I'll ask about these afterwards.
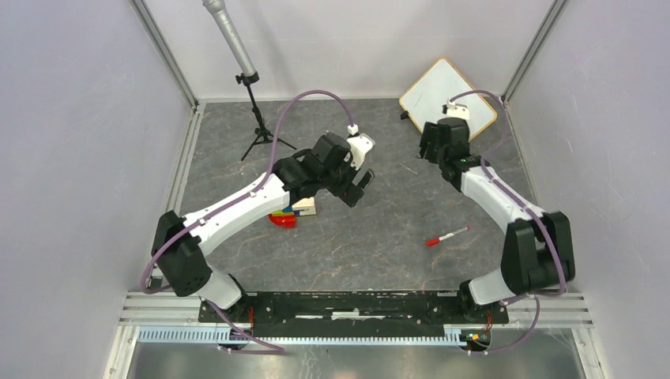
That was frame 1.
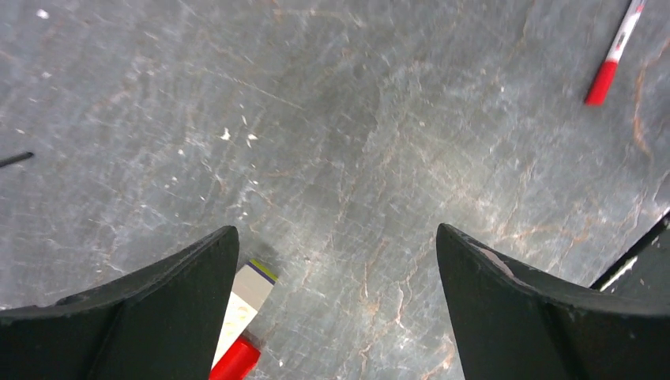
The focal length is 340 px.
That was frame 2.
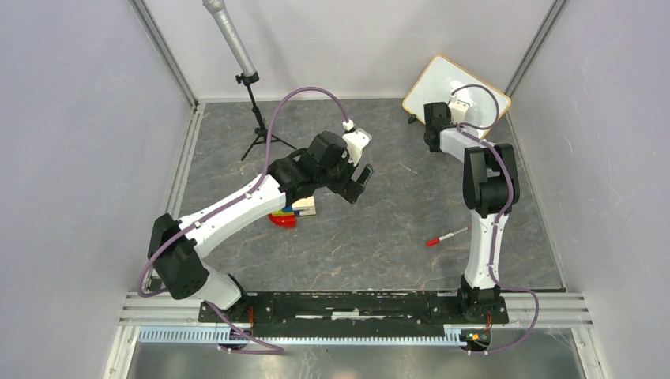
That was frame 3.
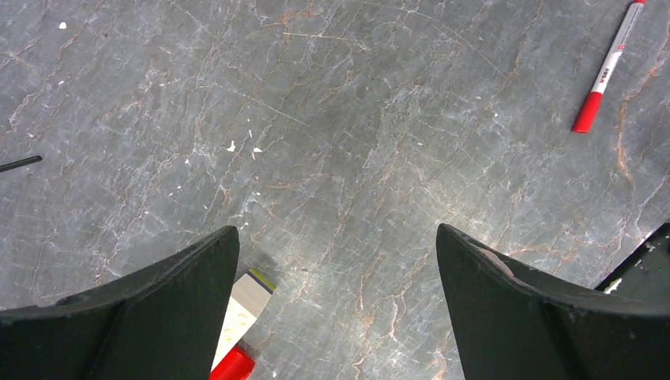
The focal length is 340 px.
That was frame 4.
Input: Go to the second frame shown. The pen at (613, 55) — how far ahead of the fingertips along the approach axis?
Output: Around 204 millimetres to go.
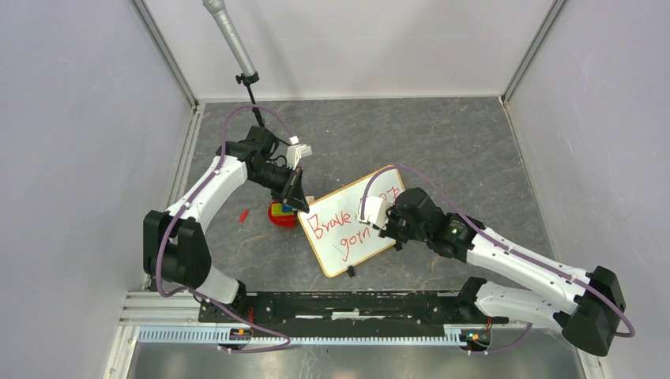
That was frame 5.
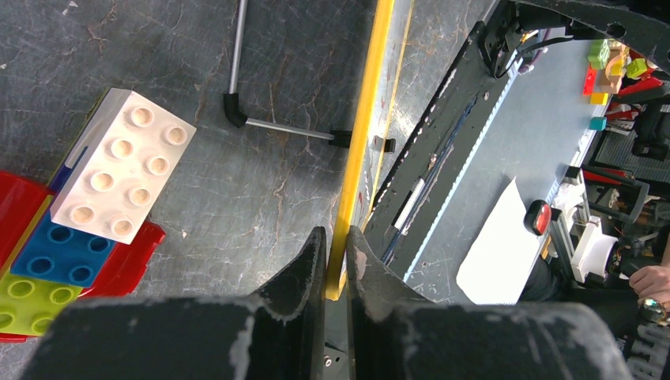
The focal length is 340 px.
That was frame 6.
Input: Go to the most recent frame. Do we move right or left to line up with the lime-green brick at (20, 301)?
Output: Going by the photo, left.
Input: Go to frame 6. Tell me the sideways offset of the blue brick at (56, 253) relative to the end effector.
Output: 128 millimetres to the left, roughly.
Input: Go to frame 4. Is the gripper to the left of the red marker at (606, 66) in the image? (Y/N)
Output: Y
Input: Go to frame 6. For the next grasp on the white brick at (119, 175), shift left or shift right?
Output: Left.
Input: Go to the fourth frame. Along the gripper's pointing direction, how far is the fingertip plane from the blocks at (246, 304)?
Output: The blocks at (246, 304): 21 millimetres.
